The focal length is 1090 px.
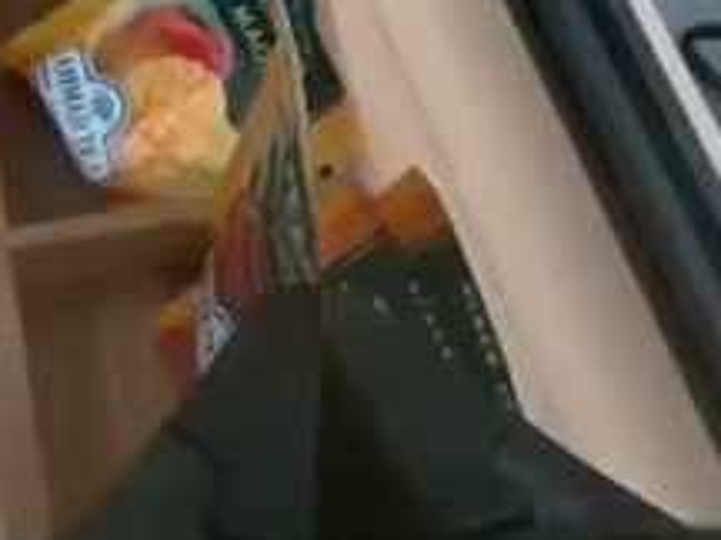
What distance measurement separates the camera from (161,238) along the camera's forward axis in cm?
20.3

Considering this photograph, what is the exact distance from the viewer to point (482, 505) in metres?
0.068

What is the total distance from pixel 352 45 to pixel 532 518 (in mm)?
218

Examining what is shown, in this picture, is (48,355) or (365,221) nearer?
(365,221)

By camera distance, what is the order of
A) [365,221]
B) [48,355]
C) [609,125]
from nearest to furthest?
[365,221] < [48,355] < [609,125]

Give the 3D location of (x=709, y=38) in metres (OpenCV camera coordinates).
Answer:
(0.381, -0.260, 1.240)

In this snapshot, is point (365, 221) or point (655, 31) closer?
point (365, 221)

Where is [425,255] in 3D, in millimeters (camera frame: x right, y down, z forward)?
(10, -3, 178)

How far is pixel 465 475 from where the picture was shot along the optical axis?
0.233ft

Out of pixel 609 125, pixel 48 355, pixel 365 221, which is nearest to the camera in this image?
pixel 365 221

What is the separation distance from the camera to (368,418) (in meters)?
0.081

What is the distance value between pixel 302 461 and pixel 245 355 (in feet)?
0.060

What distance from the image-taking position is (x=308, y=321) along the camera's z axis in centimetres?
9.7

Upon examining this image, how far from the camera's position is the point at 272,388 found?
8.1 cm

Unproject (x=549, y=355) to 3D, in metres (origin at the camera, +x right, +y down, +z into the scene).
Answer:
(0.042, 0.019, 0.263)

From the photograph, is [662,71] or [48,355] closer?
[48,355]

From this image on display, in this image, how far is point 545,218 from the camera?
0.894 feet

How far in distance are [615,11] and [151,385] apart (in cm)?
14.6

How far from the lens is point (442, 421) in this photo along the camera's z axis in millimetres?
79

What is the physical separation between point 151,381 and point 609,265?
0.114 meters

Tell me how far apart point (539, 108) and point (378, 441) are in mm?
213

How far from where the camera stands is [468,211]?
26.7 centimetres

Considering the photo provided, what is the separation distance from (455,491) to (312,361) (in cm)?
2.2
